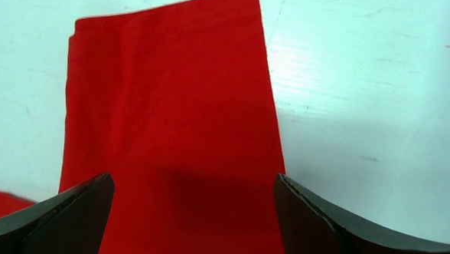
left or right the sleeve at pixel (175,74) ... Left.
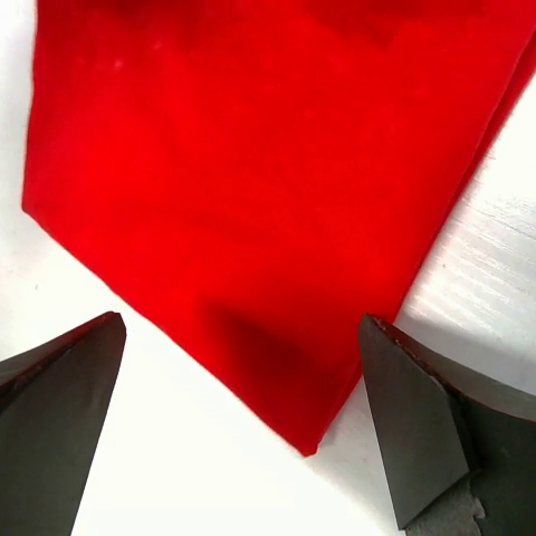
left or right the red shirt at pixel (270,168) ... Right.
